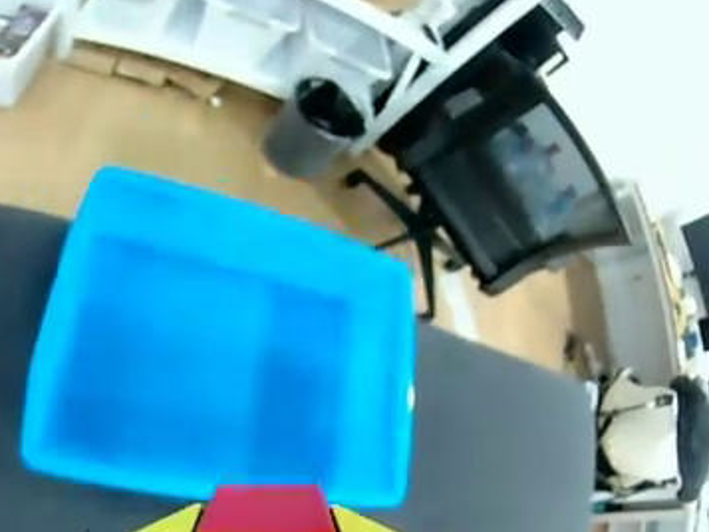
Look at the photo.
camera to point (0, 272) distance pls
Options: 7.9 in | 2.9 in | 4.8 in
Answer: 7.9 in
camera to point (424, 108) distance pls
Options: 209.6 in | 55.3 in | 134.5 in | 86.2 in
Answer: 55.3 in
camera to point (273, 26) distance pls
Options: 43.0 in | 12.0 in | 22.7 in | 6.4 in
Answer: 43.0 in
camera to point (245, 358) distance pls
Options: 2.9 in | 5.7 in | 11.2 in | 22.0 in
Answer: 11.2 in
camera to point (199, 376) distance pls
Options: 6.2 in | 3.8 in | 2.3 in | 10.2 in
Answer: 10.2 in
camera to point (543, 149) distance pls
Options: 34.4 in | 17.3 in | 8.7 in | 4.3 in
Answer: 34.4 in
